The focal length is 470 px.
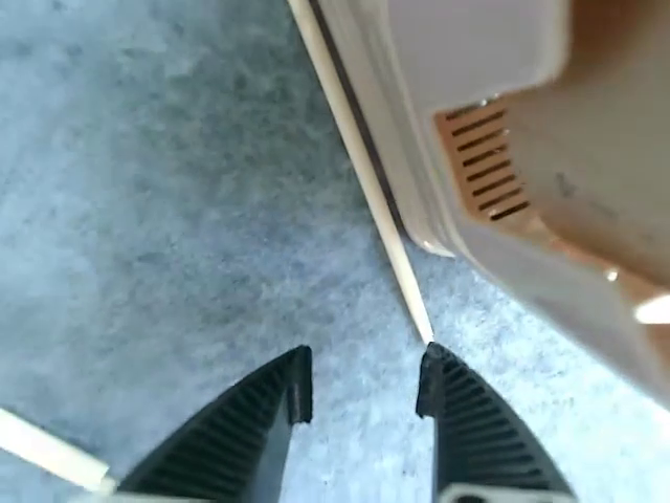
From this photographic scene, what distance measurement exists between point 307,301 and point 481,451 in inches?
2.97

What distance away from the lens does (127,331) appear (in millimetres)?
145

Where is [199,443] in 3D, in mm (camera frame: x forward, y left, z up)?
(86, 27, -35)

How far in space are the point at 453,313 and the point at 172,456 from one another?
0.098 m

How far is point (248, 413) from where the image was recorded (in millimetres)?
95

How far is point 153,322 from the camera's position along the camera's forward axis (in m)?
0.145

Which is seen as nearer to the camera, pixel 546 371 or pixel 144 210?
pixel 144 210

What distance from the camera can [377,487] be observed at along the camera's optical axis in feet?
0.569

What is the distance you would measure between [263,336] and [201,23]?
91 mm

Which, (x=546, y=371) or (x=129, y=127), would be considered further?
(x=546, y=371)

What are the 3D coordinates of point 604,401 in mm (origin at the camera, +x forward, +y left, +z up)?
(171, -93, -54)

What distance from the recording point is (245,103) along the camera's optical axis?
128mm

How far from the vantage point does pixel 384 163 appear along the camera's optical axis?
135 millimetres

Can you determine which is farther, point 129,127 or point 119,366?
point 119,366

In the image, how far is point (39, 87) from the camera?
0.121 meters

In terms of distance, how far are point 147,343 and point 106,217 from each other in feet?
0.133

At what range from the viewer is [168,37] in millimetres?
121

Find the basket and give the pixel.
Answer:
(492, 63)
